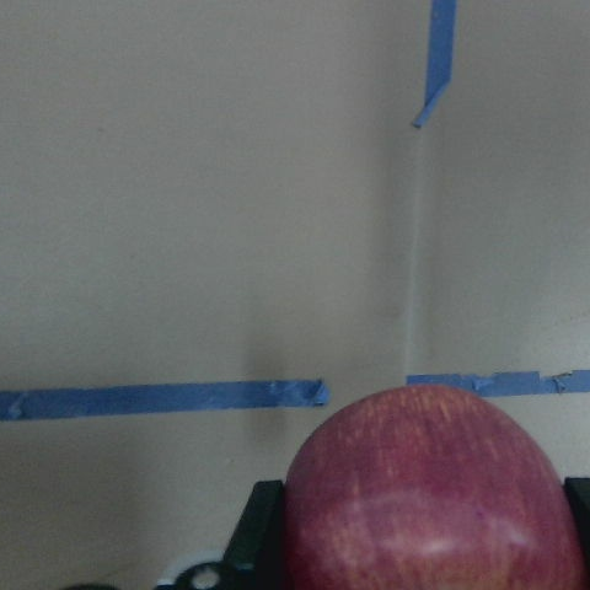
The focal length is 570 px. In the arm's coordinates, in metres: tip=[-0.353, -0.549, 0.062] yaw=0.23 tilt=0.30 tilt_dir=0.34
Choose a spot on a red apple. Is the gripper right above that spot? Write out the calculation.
Red apple: pixel (418, 491)
Where the gripper would land: (421, 501)
Offset right in the image ≈ -0.012 m
Offset up in the image ≈ 0.016 m
Image right, in the arm's axes = (cos(yaw), sin(yaw)) = (cos(0.23), sin(0.23)) = (0.974, 0.228)
Image up, in the arm's axes = (-sin(yaw), cos(yaw)) = (-0.228, 0.974)
Move = offset right × image right + offset up × image up = -0.012 × (0.974, 0.228) + 0.016 × (-0.228, 0.974) = (-0.015, 0.013) m
Target = tip + move = (-0.353, -0.549) + (-0.015, 0.013) = (-0.368, -0.536) m
Distance to move = √((-0.015)² + 0.013²) = 0.01985 m
Lined up (within 0.02 m)? 0.01985 < 0.02, so yes
